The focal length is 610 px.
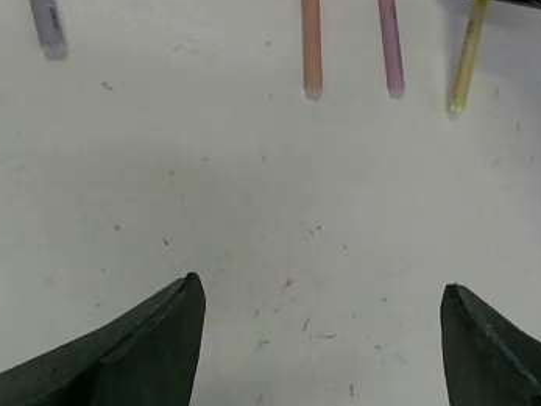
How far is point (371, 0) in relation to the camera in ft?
1.452

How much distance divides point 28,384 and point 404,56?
408 millimetres

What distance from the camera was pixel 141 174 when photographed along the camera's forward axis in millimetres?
337

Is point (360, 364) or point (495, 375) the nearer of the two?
point (495, 375)

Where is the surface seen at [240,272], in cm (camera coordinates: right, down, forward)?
(-1.6, 4.0, 35.3)

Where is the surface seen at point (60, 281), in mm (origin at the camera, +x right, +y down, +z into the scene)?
(-101, 38, 307)

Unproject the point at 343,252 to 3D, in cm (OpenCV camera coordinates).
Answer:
(4.8, 3.2, 39.0)

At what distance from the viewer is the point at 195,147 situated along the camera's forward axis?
0.355 meters

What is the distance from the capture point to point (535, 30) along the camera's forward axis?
0.537 metres

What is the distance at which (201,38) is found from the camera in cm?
37.0

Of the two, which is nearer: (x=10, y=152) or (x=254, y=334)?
(x=10, y=152)

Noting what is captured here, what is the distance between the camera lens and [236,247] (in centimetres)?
35.4

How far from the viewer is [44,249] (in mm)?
307

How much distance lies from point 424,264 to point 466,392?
1.028 feet

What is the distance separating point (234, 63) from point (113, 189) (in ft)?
0.359

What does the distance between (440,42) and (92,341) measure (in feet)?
1.399

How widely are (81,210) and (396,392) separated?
0.225 metres

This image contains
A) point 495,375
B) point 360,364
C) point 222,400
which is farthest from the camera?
point 360,364

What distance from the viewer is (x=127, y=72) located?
1.127ft

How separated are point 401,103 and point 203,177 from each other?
16.8cm

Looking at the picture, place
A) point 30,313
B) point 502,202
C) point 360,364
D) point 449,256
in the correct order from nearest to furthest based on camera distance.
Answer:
point 30,313
point 360,364
point 449,256
point 502,202

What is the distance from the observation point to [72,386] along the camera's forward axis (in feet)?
0.278
